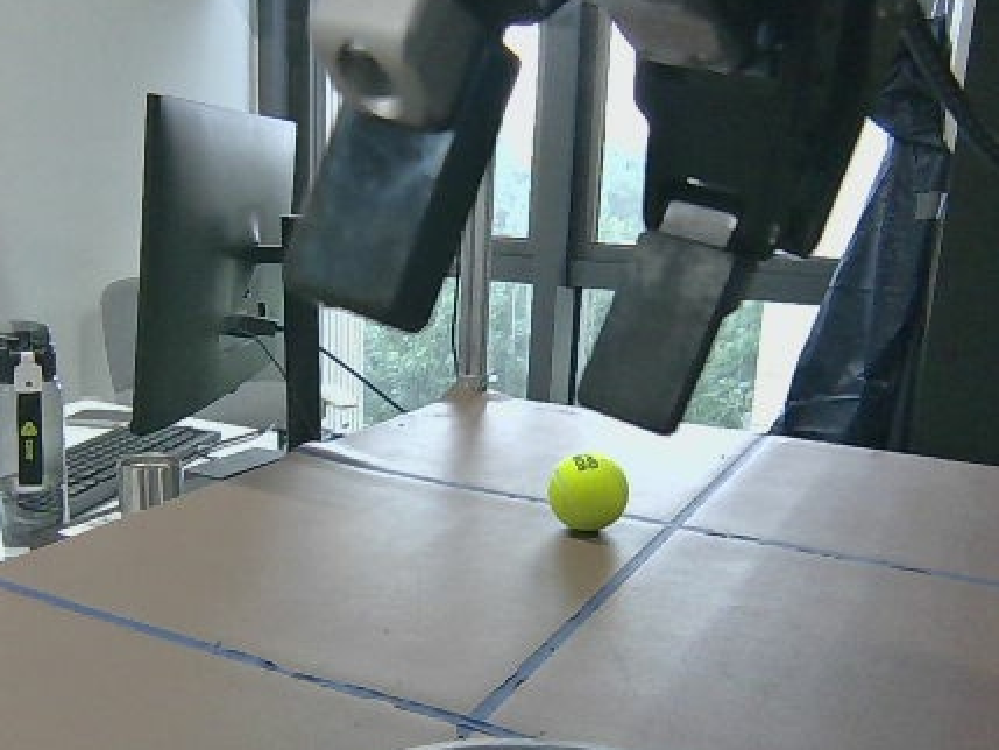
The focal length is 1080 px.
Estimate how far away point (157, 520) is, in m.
0.91
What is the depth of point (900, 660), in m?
0.69
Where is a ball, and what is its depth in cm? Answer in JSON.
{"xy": [590, 483], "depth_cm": 88.4}
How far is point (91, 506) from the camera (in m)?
1.18
